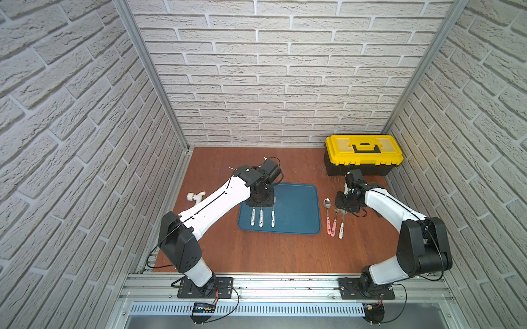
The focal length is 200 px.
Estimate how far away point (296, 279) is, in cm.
78.8
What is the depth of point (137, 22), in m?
0.761
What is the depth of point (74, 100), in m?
0.543
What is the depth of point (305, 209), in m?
0.963
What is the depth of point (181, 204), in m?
0.985
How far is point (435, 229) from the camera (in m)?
0.457
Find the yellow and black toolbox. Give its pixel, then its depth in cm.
(344, 155), 97.7 cm
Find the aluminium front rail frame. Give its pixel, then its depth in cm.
(251, 297), 74.5 cm
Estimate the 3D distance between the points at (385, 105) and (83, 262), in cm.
138.3
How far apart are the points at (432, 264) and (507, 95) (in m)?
0.529
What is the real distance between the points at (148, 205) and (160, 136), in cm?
33.7
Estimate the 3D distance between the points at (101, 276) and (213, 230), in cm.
39.1
